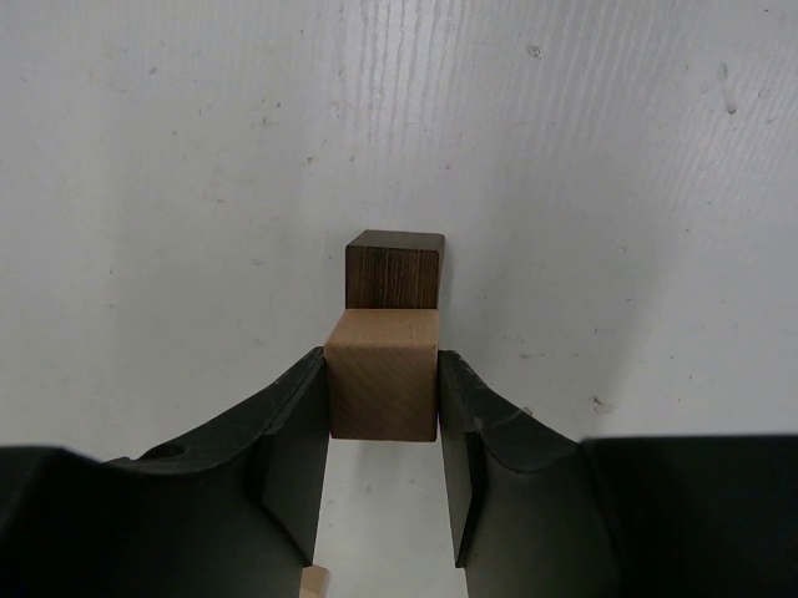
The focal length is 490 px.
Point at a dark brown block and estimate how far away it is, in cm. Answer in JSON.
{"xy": [392, 267], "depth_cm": 14.8}
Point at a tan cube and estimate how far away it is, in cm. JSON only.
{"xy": [380, 351], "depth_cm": 12.7}
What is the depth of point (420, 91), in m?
0.16
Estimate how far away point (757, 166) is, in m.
0.15
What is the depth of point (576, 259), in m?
0.17
